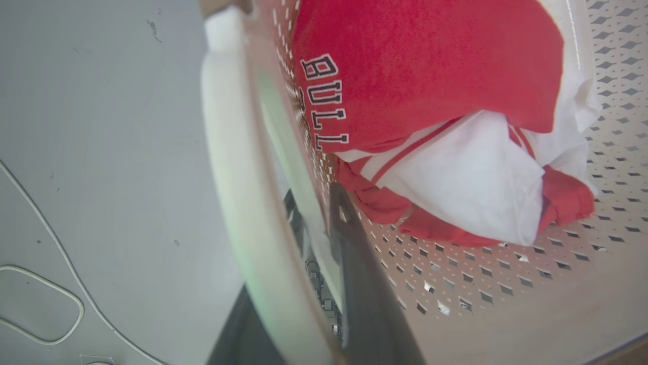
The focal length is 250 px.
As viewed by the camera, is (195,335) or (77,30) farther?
(195,335)

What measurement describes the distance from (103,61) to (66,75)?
0.274ft

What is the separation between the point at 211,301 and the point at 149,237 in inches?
7.62

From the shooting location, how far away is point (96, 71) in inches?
17.85

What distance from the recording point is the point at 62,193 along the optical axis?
498 mm

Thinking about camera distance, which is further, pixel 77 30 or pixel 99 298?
pixel 99 298

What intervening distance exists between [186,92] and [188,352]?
593mm

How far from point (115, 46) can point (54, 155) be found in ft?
0.861

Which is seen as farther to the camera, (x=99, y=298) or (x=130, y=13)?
(x=99, y=298)

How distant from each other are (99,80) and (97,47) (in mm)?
61

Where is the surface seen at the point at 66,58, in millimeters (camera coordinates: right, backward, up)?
(-491, -443, 222)

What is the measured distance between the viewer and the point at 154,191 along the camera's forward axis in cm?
50.8

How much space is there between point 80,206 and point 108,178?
9.3cm

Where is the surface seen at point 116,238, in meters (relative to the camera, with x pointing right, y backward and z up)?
(-0.444, -0.517, -0.136)

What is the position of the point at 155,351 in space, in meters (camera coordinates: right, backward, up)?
(-0.402, -0.568, -0.421)

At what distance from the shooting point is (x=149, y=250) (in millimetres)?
527

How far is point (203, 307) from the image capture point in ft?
1.786

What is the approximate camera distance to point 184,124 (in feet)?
1.576

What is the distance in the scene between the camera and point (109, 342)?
53.7 cm

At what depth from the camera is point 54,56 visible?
441mm

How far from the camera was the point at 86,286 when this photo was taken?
0.534 metres
